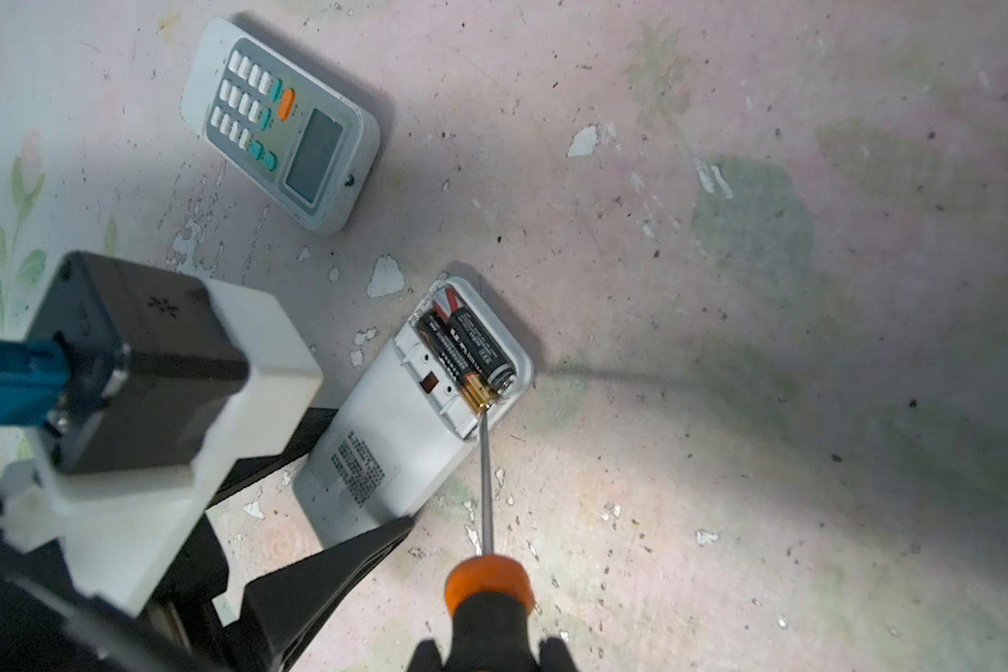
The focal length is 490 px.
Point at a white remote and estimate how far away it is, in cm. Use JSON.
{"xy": [281, 124], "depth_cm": 23.3}
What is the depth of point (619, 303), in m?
0.177
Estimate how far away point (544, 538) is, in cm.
19.1
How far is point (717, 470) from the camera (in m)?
0.163
